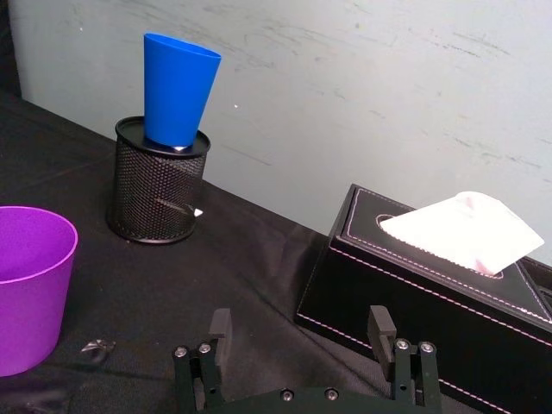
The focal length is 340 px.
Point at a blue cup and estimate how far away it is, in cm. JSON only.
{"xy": [181, 68], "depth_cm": 25.8}
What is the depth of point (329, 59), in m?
0.60
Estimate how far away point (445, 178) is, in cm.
60.7
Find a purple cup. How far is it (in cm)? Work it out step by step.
Pixel: (39, 239)
Endpoints: (38, 209), (38, 363)
Size in the image = 363 - 209 = 154 px
True size ≈ 8.9 cm
Depth = focal length × true size / size in the image = 340 × 8.9 / 154 = 19.6 cm
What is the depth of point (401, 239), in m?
0.28
